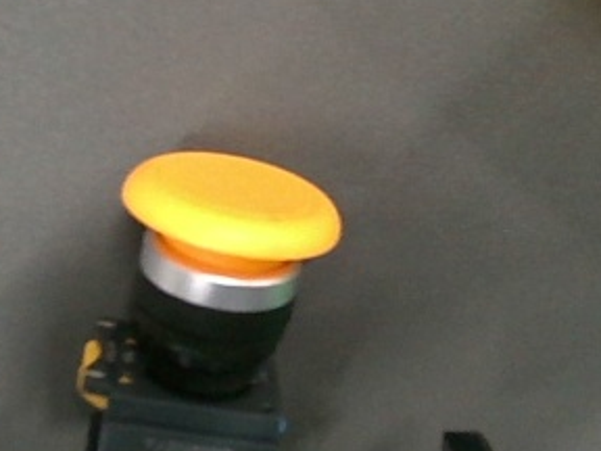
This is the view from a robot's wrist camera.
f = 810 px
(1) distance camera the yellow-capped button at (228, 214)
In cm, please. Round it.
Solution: 13
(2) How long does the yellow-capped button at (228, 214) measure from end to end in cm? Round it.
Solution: 4
